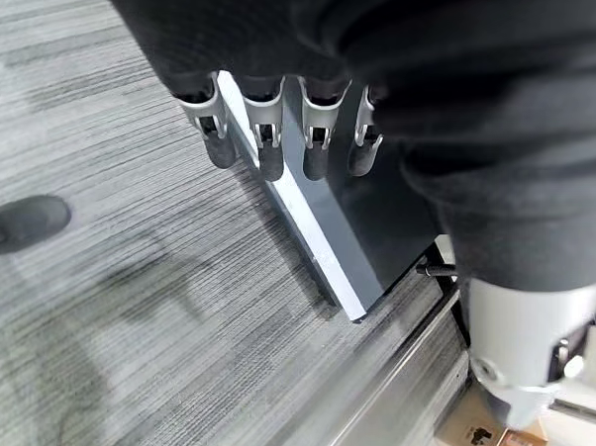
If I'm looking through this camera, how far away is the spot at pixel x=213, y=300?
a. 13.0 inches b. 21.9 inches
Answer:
b
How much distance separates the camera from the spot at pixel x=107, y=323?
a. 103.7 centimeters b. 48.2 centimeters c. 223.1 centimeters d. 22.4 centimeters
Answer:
b
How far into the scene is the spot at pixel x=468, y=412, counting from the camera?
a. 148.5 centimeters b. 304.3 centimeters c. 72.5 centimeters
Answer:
c
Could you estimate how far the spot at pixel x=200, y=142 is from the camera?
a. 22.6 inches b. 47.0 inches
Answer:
a
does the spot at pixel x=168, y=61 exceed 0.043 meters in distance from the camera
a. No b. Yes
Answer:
b
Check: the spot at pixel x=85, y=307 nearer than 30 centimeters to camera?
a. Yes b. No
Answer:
b
